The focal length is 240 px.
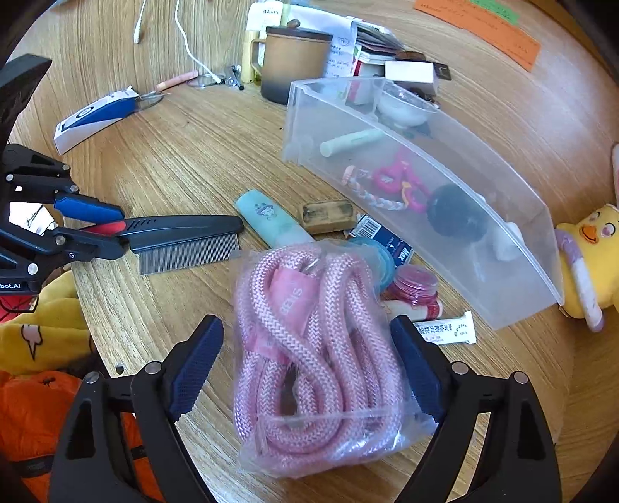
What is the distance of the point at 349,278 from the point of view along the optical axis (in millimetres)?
105

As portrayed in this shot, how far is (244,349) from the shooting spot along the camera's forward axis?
4.07 inches

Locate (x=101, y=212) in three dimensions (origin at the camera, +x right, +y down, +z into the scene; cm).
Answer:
(-14.5, -3.2, 12.2)

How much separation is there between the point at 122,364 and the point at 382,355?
0.139m

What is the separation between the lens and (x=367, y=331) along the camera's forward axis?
0.094 metres

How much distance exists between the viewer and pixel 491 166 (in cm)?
19.5

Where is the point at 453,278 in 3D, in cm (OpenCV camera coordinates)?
(11.5, 1.7, 16.0)

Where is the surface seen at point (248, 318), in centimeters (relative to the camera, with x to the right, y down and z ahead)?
(-2.7, 2.9, 10.7)

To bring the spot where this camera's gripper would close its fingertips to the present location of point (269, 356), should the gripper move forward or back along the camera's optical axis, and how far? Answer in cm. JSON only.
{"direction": "back", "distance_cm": 3.0}

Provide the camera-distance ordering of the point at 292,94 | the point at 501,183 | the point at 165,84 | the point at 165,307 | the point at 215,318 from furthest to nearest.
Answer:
the point at 165,84 → the point at 501,183 → the point at 292,94 → the point at 165,307 → the point at 215,318

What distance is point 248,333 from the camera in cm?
10.5

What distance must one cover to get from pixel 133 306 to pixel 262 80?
0.320 meters

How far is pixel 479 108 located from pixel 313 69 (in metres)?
0.264

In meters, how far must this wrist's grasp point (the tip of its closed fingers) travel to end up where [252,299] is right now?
0.036

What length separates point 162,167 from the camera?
18.3cm

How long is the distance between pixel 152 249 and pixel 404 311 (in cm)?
16.8

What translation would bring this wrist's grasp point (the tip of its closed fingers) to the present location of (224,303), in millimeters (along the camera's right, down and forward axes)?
(-48, -9, 2)

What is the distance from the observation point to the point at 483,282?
0.138 metres

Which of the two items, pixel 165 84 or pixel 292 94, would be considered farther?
pixel 165 84

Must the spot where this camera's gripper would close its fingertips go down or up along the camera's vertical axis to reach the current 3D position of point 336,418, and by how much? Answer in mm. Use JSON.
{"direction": "down", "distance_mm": 29}

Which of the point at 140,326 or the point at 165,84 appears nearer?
the point at 140,326

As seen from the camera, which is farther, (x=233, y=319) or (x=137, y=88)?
(x=137, y=88)

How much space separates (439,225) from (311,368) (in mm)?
123

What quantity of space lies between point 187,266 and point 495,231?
0.194m

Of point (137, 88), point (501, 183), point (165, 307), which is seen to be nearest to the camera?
point (165, 307)

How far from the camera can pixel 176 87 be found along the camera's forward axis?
0.964 feet

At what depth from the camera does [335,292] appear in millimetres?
102
